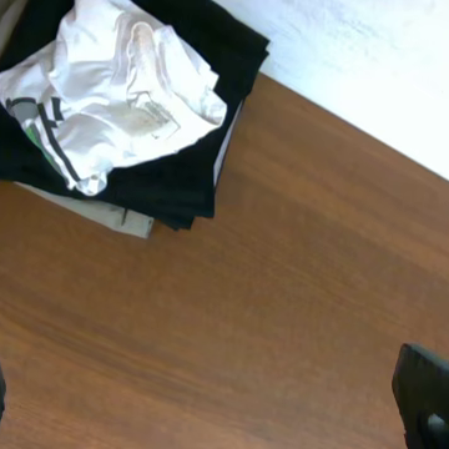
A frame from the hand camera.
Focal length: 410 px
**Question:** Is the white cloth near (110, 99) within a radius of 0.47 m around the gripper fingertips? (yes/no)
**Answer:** Yes.

